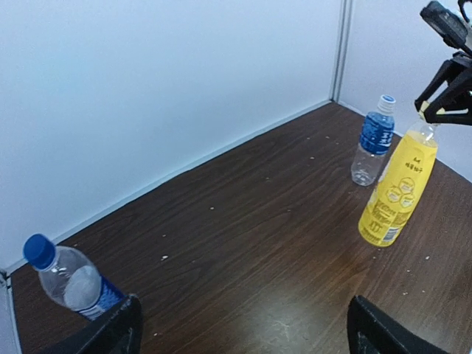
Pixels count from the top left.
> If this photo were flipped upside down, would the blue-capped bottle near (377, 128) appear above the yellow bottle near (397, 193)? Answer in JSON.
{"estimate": "no"}
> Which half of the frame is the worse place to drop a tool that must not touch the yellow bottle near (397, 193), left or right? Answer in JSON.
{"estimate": "right"}
